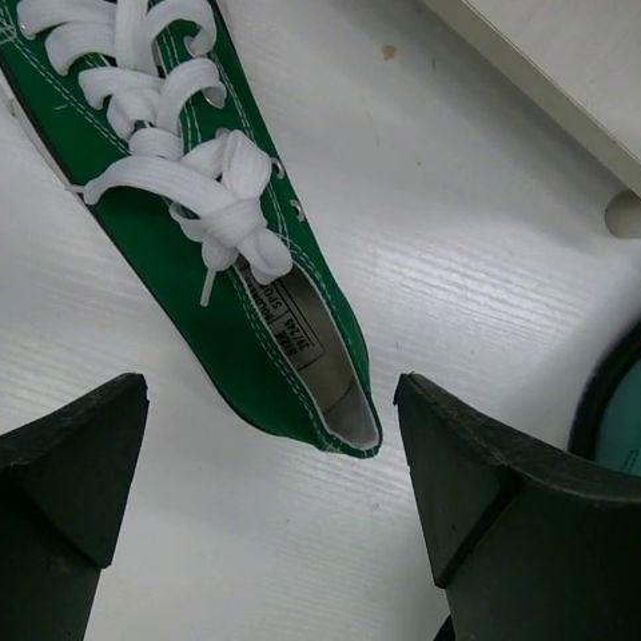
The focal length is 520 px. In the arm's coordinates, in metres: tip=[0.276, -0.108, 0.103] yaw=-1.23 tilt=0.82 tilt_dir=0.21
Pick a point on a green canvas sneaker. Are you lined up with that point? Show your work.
Green canvas sneaker: pixel (128, 92)
Where the gripper would land if it went straight down: (259, 363)
Offset right in the picture ≈ -0.040 m
Offset up in the picture ≈ 0.087 m
Picture right, in the arm's axes = (cos(yaw), sin(yaw)) = (cos(-1.23), sin(-1.23)) = (0.334, -0.942)
Picture up, in the arm's axes = (-sin(yaw), cos(yaw)) = (0.942, 0.334)
Move = offset right × picture right + offset up × picture up = -0.040 × (0.334, -0.942) + 0.087 × (0.942, 0.334) = (0.069, 0.067) m
New position = tip + move = (0.276, -0.108) + (0.069, 0.067) = (0.345, -0.041) m
Distance to move = √(0.069² + 0.067²) = 0.096 m
Lined up (within 0.02 m)? 0.096 ≥ 0.02, so no
